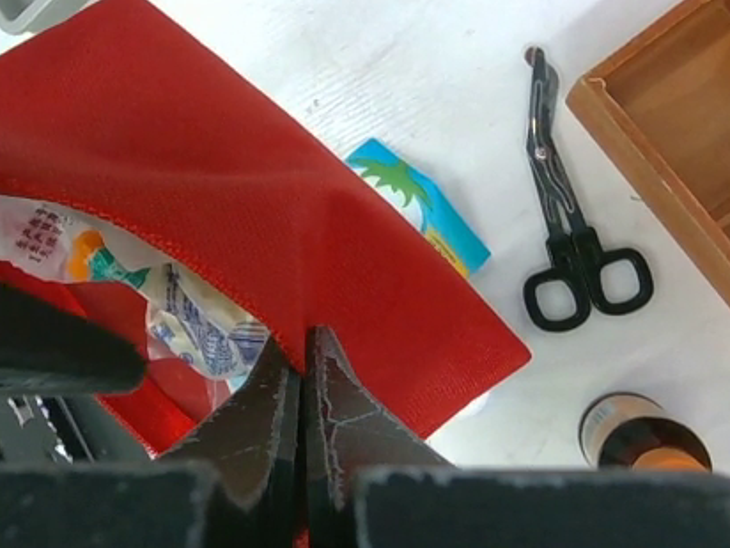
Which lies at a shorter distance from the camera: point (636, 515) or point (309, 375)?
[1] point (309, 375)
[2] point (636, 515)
[2]
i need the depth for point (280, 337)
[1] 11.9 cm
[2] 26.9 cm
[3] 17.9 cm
[1]
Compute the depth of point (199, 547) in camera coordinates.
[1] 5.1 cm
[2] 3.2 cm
[2]
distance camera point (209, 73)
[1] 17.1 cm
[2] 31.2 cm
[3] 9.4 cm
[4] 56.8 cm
[1]
